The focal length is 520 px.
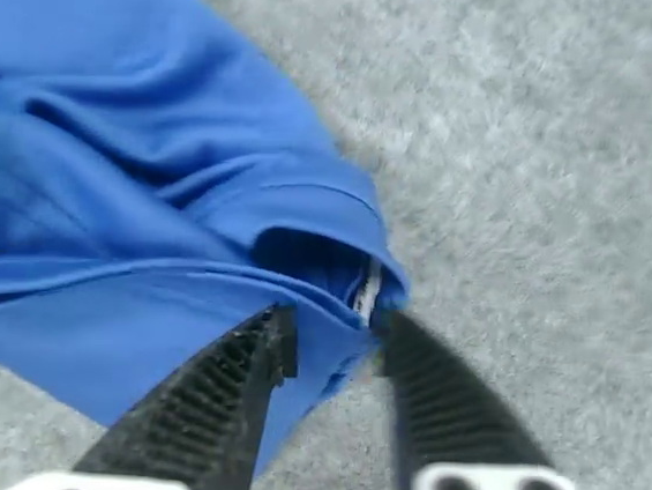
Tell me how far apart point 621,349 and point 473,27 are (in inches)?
5.00

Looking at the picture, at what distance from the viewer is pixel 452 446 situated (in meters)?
0.09

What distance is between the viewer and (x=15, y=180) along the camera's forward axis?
0.457 feet

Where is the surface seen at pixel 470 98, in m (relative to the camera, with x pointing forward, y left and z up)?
(0.163, -0.045, 0.045)

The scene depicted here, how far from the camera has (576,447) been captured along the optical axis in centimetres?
20.2

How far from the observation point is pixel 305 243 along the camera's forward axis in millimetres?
146

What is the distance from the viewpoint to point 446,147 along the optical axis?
6.55 inches

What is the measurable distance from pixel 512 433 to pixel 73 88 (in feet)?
0.44

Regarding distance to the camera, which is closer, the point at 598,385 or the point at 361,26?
the point at 361,26

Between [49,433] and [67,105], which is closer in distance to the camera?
[67,105]

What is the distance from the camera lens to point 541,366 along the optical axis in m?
0.19

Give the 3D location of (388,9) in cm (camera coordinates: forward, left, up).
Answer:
(15.4, -1.8, 6.9)

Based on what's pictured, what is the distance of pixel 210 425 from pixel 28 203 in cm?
8.7

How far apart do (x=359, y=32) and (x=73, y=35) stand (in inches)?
3.11

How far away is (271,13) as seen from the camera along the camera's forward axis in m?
0.15

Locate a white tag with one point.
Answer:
(368, 292)

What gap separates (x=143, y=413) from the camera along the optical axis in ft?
0.30
